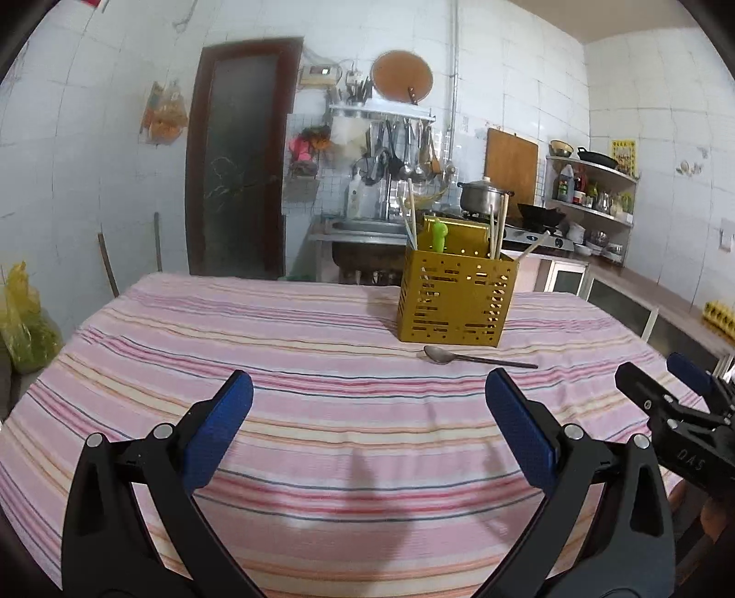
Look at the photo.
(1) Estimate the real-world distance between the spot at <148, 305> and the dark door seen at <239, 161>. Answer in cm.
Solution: About 135.7 cm
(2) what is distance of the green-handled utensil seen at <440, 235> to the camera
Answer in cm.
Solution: About 36.4 cm
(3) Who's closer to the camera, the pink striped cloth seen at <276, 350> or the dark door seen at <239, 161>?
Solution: The pink striped cloth
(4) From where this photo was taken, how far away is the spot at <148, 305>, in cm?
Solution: About 37.3 cm
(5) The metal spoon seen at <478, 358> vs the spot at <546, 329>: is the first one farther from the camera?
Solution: No
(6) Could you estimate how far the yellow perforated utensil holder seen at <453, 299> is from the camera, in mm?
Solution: About 366 mm
